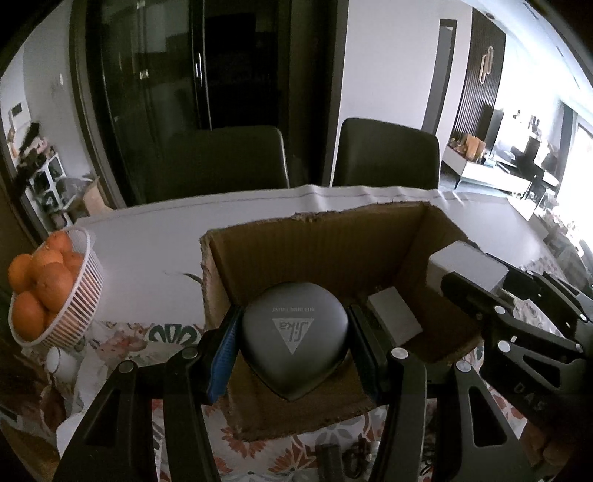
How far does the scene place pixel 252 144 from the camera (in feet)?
1.542

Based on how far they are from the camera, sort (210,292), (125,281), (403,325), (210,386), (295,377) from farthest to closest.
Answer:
1. (125,281)
2. (403,325)
3. (210,292)
4. (295,377)
5. (210,386)

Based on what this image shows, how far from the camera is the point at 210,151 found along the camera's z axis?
0.462m

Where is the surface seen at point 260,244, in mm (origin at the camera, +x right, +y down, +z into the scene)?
(-28, -6, 185)

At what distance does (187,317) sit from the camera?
0.896ft

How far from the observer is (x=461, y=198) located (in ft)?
1.682

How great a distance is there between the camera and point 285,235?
18.5 centimetres

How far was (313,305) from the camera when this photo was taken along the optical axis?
0.333 feet

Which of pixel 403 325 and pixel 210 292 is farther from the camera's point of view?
pixel 403 325

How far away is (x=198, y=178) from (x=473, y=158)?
270.4 centimetres

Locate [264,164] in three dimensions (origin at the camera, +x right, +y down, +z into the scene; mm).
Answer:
(-67, -200, 491)

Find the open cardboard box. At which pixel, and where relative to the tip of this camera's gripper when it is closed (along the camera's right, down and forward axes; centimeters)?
(296,237), offset (0.2, -4.7, 5.9)

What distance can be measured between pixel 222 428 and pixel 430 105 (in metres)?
3.373

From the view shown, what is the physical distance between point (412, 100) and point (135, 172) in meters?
1.868

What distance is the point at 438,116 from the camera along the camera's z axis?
202.5 cm

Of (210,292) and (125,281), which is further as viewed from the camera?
(125,281)

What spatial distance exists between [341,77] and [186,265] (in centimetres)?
116.8

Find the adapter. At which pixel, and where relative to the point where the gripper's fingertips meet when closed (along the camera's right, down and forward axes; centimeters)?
(467, 267), offset (11.0, -2.5, -1.6)

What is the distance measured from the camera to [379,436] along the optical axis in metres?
0.178

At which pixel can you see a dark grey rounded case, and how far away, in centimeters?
(294, 335), 9.2 centimeters
